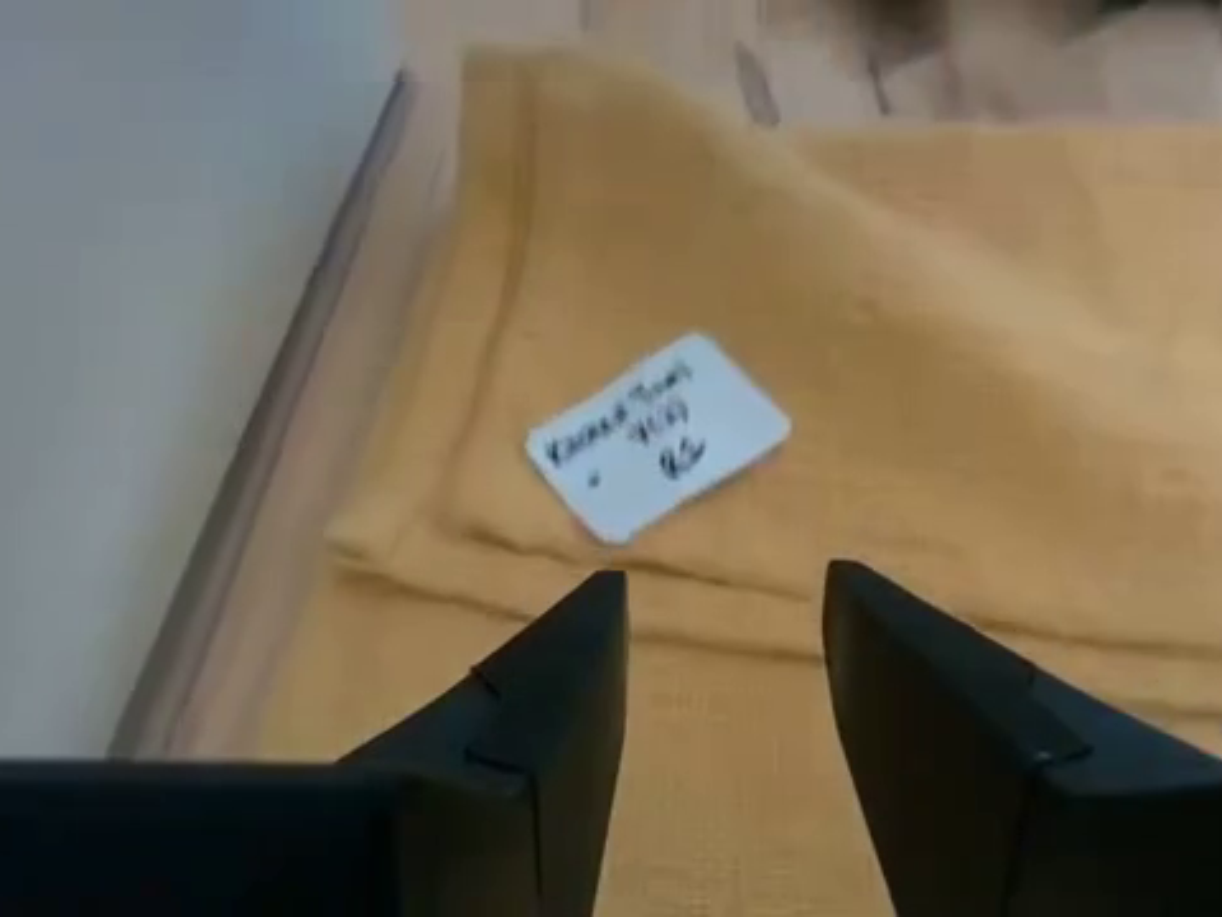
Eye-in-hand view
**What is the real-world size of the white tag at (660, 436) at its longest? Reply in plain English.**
Along its longest axis, the white tag at (660, 436) measures 5.2 centimeters.

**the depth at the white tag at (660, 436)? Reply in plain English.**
Along the camera's viewing axis, the white tag at (660, 436) is 18.2 centimeters out.

